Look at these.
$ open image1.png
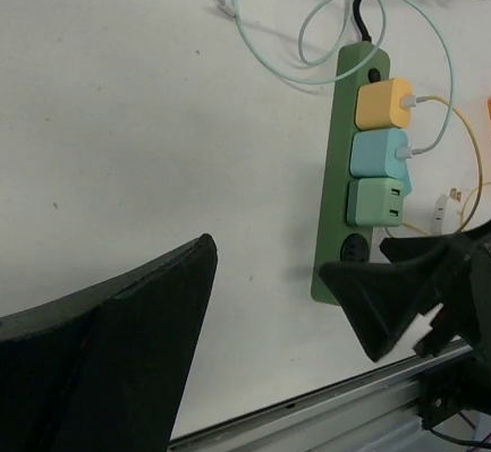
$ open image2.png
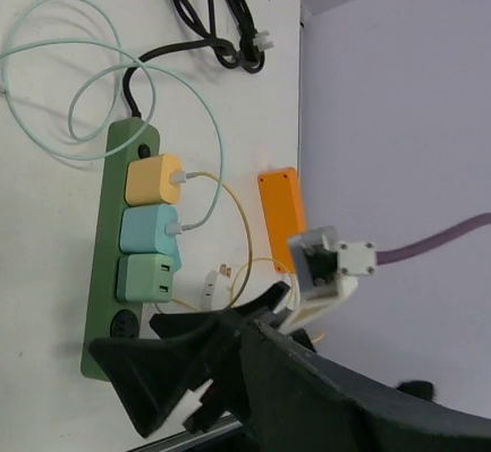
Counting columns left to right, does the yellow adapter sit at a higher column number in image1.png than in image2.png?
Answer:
yes
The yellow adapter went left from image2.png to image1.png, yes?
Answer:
no
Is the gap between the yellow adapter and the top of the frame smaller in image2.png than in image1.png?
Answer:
no
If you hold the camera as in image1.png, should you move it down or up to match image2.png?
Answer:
up
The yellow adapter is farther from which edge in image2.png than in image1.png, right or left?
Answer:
right
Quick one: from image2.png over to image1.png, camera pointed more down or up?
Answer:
down
